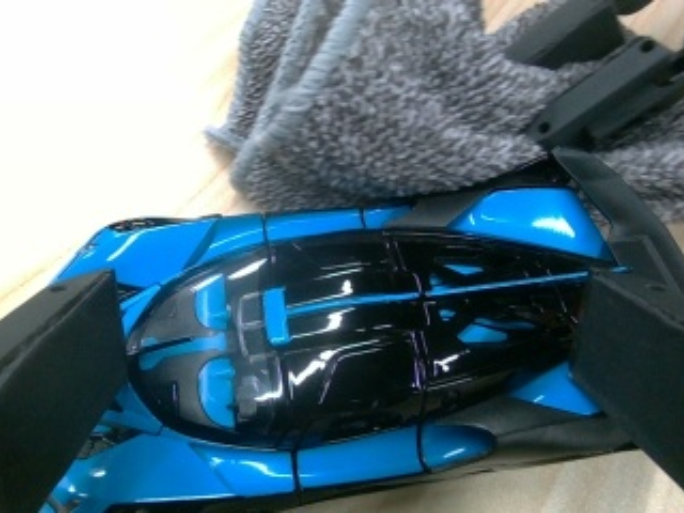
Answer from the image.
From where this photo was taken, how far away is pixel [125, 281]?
3.9 in

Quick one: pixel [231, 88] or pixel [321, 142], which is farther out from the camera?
Pixel [231, 88]

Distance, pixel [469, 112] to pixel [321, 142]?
1.6 in

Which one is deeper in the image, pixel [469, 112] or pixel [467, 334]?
Pixel [469, 112]

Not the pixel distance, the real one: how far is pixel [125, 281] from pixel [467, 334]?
2.9 in

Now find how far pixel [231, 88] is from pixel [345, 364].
4.7 in

